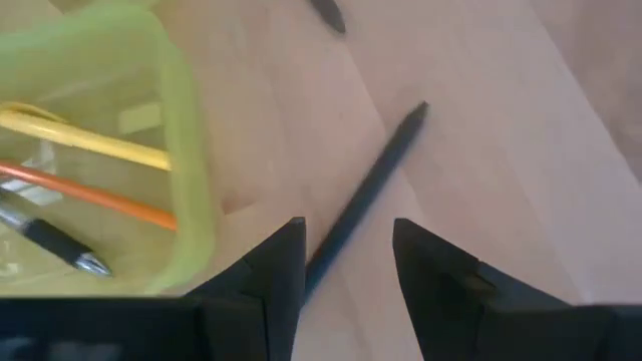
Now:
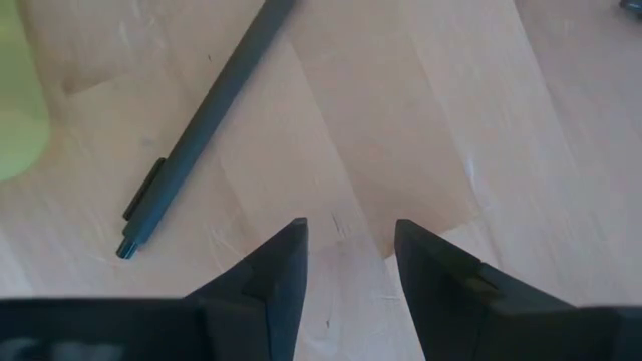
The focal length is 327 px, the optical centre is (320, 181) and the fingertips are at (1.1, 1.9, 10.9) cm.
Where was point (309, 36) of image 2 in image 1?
[422, 172]
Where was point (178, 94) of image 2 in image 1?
[311, 218]
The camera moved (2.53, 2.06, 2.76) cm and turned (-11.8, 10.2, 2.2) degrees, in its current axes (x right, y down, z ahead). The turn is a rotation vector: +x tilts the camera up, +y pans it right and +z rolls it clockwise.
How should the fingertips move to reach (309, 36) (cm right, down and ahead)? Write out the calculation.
In image 1: (422, 172)
Lens distortion: small
Without the rotation = (422, 172) rotated by (11.8, -10.2, -2.2) degrees = (361, 102)
Parallax in y = 102 - 36 = 66 px
Pixels from centre = 102 - 181 = -79 px
Depth = (focal length * move down - pixels from centre * move ahead) / parallax = (327 * 2.06 - (-79) * 2.76) / 66 = (673.62 - (-218.04)) / 66 = 891.66 / 66 = 13.5 cm
Right of the camera = (x - centre x) * depth / focal length = (309 - 320) * 13.5 / 327 = -0.5 cm
Down from the camera = (y - centre y) * depth / focal length = (36 - 181) * 13.5 / 327 = -6.0 cm
Offset = (right, down, depth) - fingertips = (-0.5, -6.0, 13.5) - (1.1, 1.9, 10.9) = (-1.6, -7.9, 2.6) cm
Is that point where the fingertips would close? no
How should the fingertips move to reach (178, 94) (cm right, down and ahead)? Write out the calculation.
In image 1: (311, 218)
Lens distortion: small
Without the rotation = (311, 218) rotated by (11.8, -10.2, -2.2) degrees = (252, 152)
Parallax in x = 252 - 178 = 74 px
Pixels from centre = 252 - 320 = -68 px
Depth = (focal length * move right - pixels from centre * move ahead) / parallax = (327 * 2.53 - (-68) * 2.76) / 74 = (827.31 - (-187.68)) / 74 = 1014.99 / 74 = 13.7 cm
Right of the camera = (x - centre x) * depth / focal length = (178 - 320) * 13.7 / 327 = -5.9 cm
Down from the camera = (y - centre y) * depth / focal length = (94 - 181) * 13.7 / 327 = -3.6 cm
Offset = (right, down, depth) - fingertips = (-5.9, -3.6, 13.7) - (1.1, 1.9, 10.9) = (-7.0, -5.5, 2.8) cm
Is that point where the fingertips would close? no
